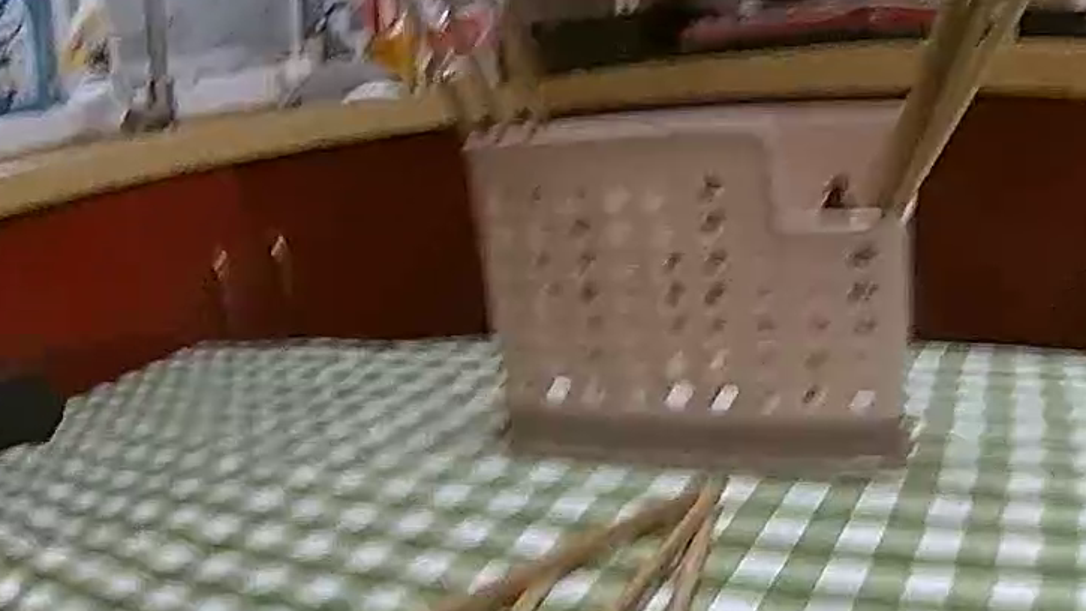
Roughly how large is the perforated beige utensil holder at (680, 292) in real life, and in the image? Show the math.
Physical size ≈ 14.6 cm
Opposite edges: (682, 109), (701, 462)
Size in the image = √((701 − 682)² + (462 − 109)²) = 354 px
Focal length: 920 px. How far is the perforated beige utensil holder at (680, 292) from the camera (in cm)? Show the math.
Depth = focal length × physical size ÷ size in the image = 920 × 14.6 ÷ 354 = 37.9 cm
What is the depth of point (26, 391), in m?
0.189
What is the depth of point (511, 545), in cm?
34.2
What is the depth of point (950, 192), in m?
0.724
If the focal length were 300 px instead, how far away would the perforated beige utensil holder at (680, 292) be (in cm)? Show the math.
Depth = focal length × physical size ÷ size in the image = 300 × 14.6 ÷ 354 = 12.4 cm
